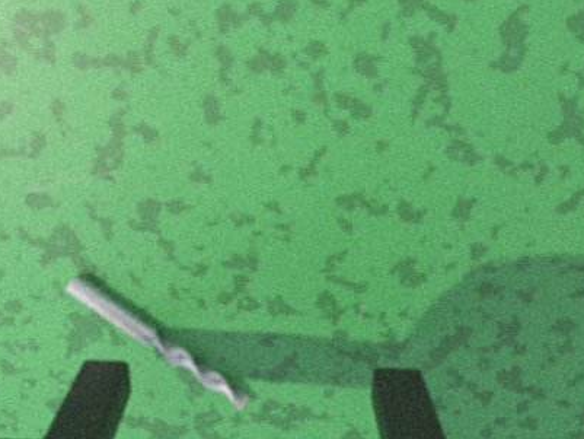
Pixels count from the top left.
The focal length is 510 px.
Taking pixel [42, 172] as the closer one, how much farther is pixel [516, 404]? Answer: 3.3 centimeters.
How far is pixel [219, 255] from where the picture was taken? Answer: 13.8 centimeters.
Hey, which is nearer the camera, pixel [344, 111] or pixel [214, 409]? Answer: Pixel [344, 111].
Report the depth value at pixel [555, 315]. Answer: 14.6 centimeters.
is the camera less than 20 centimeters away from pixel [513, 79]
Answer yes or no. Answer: Yes.
